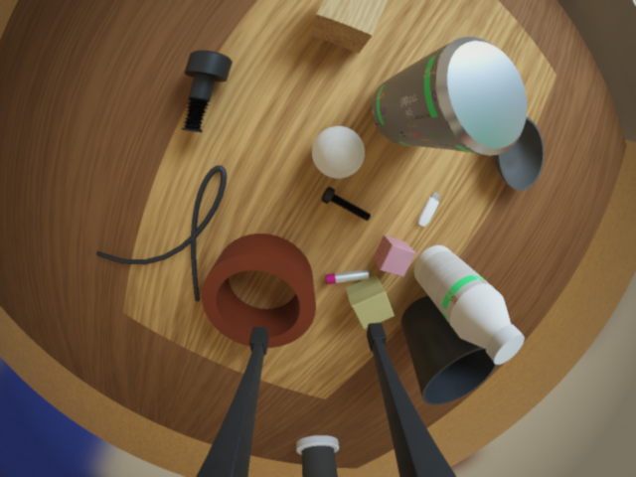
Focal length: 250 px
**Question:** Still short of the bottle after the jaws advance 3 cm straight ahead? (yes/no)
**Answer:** No

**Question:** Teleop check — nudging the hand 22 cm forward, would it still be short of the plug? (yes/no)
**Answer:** No

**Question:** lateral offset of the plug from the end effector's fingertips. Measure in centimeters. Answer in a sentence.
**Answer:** Centering the tool tip on the plug calls for a sideways translation of 11.5 cm right.

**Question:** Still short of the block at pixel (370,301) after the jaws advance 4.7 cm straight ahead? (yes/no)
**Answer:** Yes

